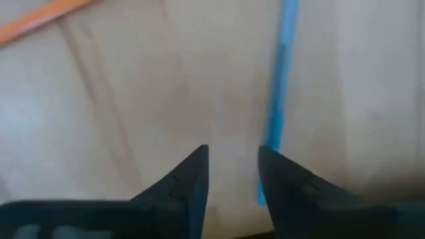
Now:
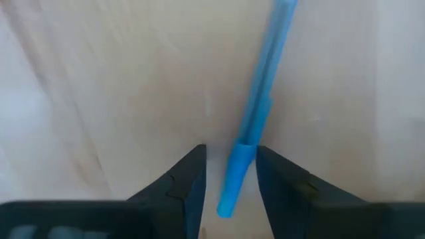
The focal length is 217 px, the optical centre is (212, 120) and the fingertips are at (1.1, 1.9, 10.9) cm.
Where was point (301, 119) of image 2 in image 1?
[289, 116]
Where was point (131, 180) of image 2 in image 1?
[156, 167]
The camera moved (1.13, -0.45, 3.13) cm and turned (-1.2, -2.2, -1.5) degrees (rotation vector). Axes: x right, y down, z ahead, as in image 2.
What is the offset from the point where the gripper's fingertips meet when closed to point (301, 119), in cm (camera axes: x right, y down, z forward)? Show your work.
In image 1: (289, 116)
Lens distortion: small
Corrected for the turn = (289, 116) rotated by (1.2, 2.2, 1.5) degrees = (299, 114)
Parallax in y = 114 - 119 = -5 px, too small to triangulate
Depth by eye: about 10.3 cm
Right of the camera = (x - centre x) * depth / focal length = (301 - 212) * 10.3 / 217 = 4.2 cm
Down from the camera = (y - centre y) * depth / focal length = (119 - 120) * 10.3 / 217 = 0.0 cm
Offset = (right, down, depth) - fingertips = (4.2, 0.0, 10.3) - (1.1, 1.9, 10.9) = (3.1, -1.9, -0.6) cm
Between the fingers? no
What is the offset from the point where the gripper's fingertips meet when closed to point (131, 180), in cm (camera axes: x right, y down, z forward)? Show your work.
In image 1: (156, 167)
Lens distortion: small
Corrected for the turn = (156, 167) rotated by (1.2, 2.2, 1.5) degrees = (164, 161)
Parallax in x = 164 - 131 = 33 px
Pixels from centre = 164 - 212 = -48 px
Depth = (focal length * move right - pixels from centre * move ahead) / parallax = (217 * 1.13 - (-48) * 3.13) / 33 = (245.21 - (-150.24)) / 33 = 395.45 / 33 = 12.0 cm
Right of the camera = (x - centre x) * depth / focal length = (131 - 212) * 12.0 / 217 = -4.5 cm
Down from the camera = (y - centre y) * depth / focal length = (180 - 120) * 12.0 / 217 = 3.3 cm
Offset = (right, down, depth) - fingertips = (-4.5, 3.3, 12.0) - (1.1, 1.9, 10.9) = (-5.6, 1.4, 1.1) cm
Between the fingers? no
